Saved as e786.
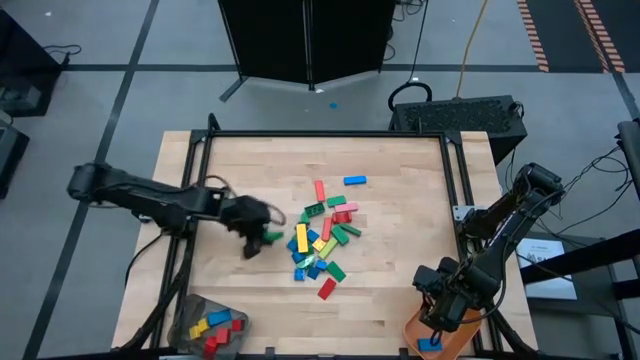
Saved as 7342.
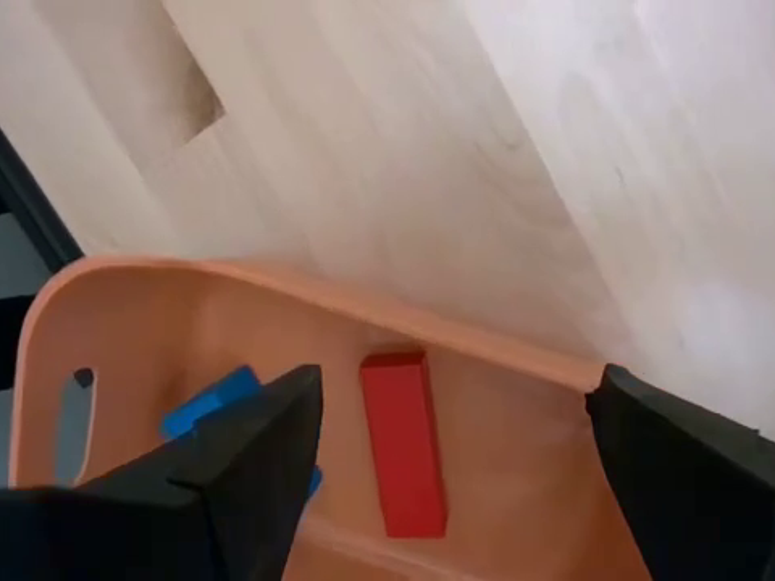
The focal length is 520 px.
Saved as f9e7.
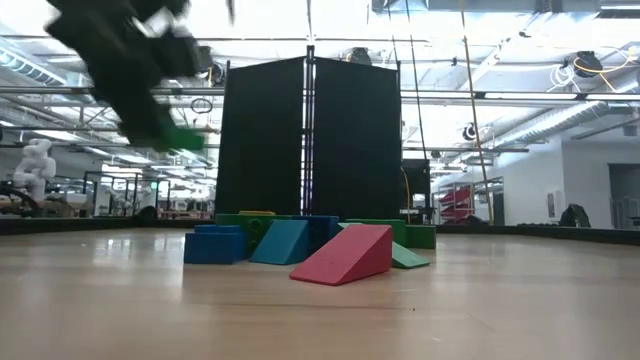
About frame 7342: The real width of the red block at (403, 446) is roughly 2.6 cm.
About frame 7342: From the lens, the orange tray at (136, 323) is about 18.3 cm away.
